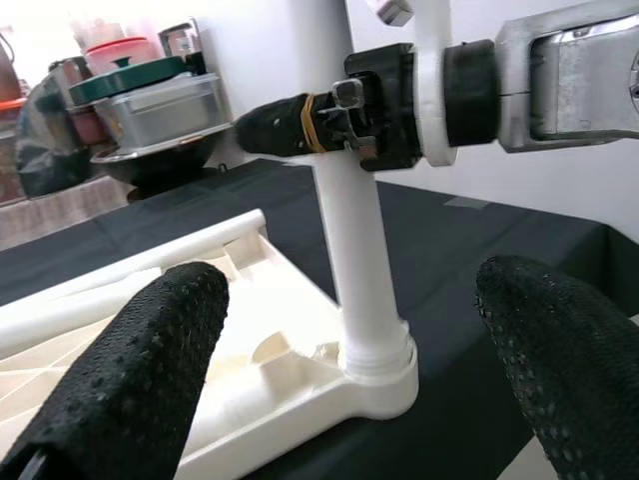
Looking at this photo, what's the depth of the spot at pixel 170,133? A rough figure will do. 93 cm
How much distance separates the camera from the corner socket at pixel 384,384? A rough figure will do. 25 cm
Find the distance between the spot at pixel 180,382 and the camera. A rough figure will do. 7 cm
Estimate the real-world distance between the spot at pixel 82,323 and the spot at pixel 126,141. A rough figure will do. 68 cm
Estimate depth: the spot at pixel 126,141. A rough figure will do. 96 cm
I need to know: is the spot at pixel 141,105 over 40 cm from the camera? yes
